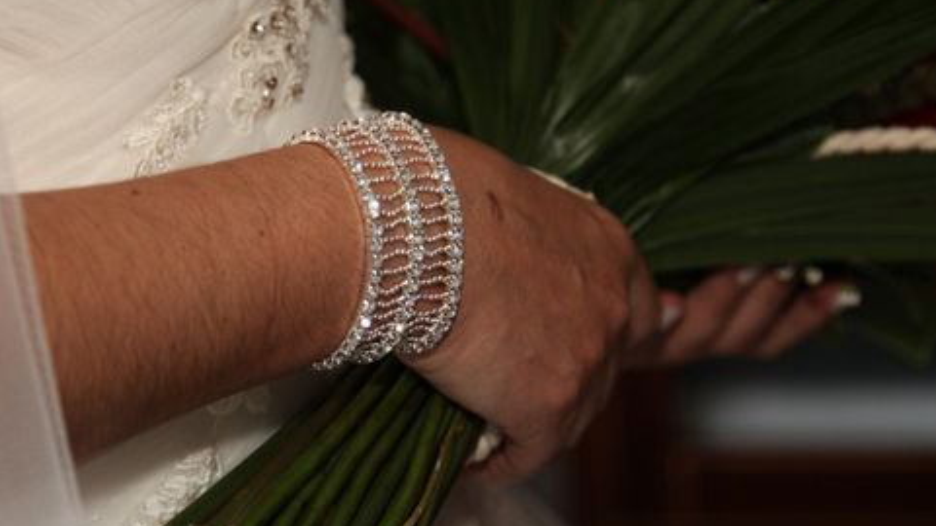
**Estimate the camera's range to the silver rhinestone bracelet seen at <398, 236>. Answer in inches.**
The depth is 25.0 in.

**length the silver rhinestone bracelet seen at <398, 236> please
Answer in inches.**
Somewhere around 2.4 in.

